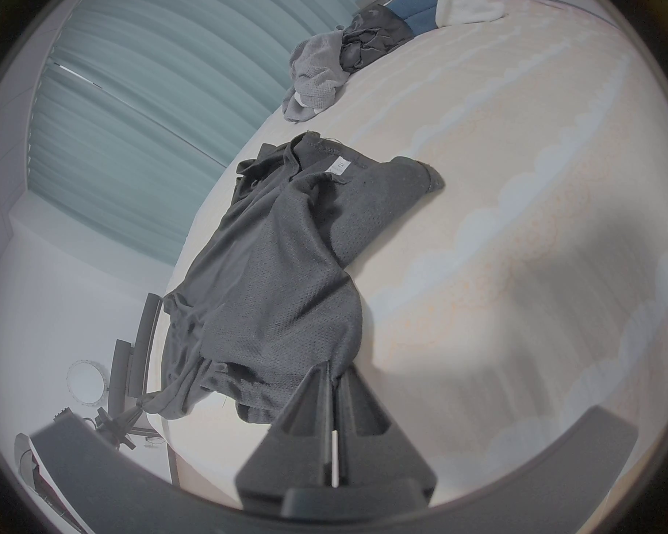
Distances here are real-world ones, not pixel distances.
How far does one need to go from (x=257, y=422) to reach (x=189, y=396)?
15.1cm

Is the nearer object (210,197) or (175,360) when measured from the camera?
(175,360)

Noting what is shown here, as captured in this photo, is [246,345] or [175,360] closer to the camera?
[246,345]

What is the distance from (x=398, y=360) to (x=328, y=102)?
0.358 m

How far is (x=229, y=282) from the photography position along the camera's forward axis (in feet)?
0.688

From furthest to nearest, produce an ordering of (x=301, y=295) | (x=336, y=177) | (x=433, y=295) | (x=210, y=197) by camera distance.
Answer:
(x=210, y=197) → (x=336, y=177) → (x=301, y=295) → (x=433, y=295)

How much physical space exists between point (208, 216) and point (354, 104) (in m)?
0.638

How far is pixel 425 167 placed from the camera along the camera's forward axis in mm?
87

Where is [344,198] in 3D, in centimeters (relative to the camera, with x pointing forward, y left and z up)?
(11.5, -0.7, 4.3)

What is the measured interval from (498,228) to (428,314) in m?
0.047

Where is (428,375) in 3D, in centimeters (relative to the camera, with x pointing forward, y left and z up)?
(6.1, -3.6, -4.1)

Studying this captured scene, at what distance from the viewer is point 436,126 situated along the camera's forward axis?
10.2 centimetres

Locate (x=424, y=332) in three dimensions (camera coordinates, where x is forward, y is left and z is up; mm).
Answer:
(69, -36, -26)

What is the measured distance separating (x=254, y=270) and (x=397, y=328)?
9.2 centimetres

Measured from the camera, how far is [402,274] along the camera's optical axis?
8.4 centimetres

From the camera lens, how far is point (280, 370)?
0.096m

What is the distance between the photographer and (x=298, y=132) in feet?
0.932

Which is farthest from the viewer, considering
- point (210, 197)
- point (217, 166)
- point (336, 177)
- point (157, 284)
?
point (157, 284)

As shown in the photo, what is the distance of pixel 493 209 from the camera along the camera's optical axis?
0.066 metres

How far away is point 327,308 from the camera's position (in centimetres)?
9.4

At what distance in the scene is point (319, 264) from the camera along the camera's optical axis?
0.310ft

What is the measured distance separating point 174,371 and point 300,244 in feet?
1.089

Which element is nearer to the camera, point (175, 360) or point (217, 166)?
point (175, 360)
